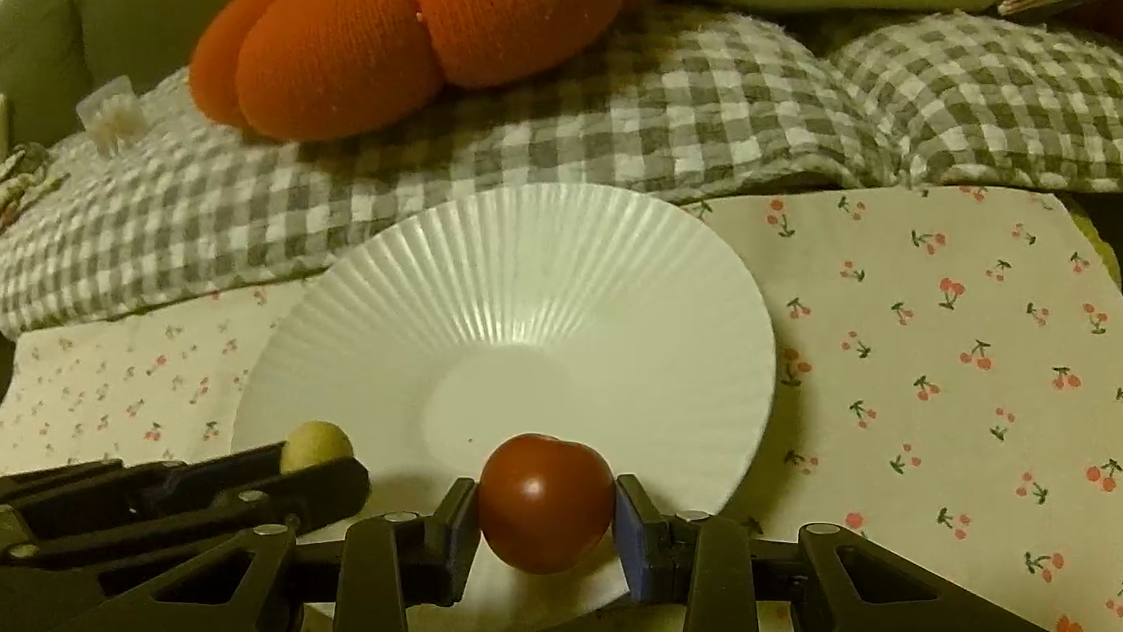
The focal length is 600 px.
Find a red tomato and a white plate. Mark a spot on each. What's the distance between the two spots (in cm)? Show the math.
Red tomato: at (547, 500), depth ≈ 12.9 cm
White plate: at (592, 316), depth ≈ 25.6 cm
Offset across the image ≈ 5.1 cm
Depth offset = 25.6 - 12.9 = 12.7 cm
Total distance = √(offset across the image² + depth offset²) = √(5.1² + 12.7²) = 13.7 cm
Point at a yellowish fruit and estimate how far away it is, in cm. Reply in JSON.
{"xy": [316, 442], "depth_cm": 17.7}
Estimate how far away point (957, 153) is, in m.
0.251
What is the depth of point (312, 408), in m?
0.243
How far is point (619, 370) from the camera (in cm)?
23.6
